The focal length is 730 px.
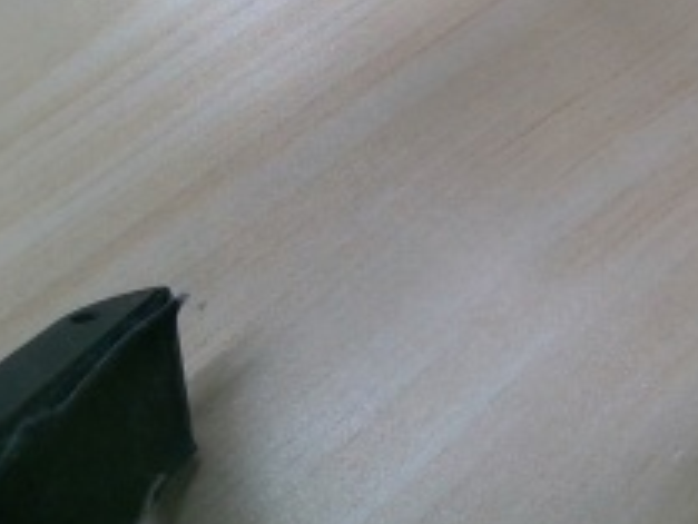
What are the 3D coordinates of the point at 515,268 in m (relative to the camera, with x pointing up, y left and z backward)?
(-0.001, -0.025, -0.108)

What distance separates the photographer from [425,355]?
0.340 feet

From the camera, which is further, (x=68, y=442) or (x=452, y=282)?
(x=452, y=282)

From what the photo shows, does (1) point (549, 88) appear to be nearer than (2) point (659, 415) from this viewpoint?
No

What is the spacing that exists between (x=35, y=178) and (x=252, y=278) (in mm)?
42

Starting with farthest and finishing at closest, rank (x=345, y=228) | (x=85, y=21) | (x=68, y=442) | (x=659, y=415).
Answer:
1. (x=85, y=21)
2. (x=345, y=228)
3. (x=659, y=415)
4. (x=68, y=442)

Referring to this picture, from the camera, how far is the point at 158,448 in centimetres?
8.4

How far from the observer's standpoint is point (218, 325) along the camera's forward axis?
0.110 metres

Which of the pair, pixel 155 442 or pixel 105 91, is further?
pixel 105 91

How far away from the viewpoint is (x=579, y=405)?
97 millimetres

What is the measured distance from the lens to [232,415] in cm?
10.4

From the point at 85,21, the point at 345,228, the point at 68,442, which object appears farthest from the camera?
the point at 85,21

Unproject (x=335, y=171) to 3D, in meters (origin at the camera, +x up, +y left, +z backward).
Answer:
(0.015, 0.002, -0.120)

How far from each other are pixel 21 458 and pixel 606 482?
6.8 centimetres

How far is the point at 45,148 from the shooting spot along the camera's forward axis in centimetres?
13.0

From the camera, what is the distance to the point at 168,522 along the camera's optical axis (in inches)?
3.86

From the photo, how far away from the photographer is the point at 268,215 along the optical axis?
118 millimetres

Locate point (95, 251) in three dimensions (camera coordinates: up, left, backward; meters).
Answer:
(0.002, 0.038, -0.119)

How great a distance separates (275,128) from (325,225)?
0.021 meters

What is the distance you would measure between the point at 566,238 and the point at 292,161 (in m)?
0.046

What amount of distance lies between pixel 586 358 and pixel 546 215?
0.024 metres

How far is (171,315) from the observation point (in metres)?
0.087

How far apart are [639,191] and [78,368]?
0.275 feet
